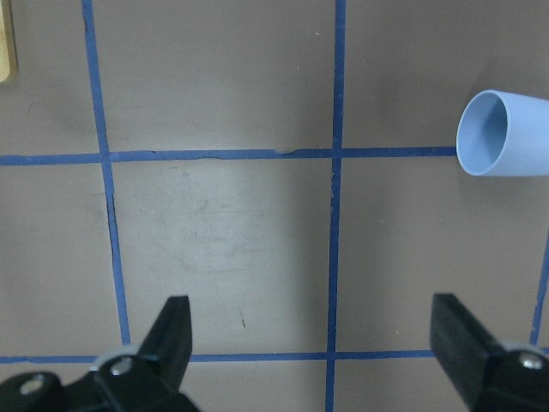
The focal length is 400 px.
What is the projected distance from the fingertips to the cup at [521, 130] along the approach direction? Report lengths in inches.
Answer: roughly 7.7 inches
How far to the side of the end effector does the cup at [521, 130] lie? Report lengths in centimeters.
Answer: right: 18.4 centimeters
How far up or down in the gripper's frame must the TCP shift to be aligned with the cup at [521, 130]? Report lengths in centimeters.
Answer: up: 6.2 centimeters
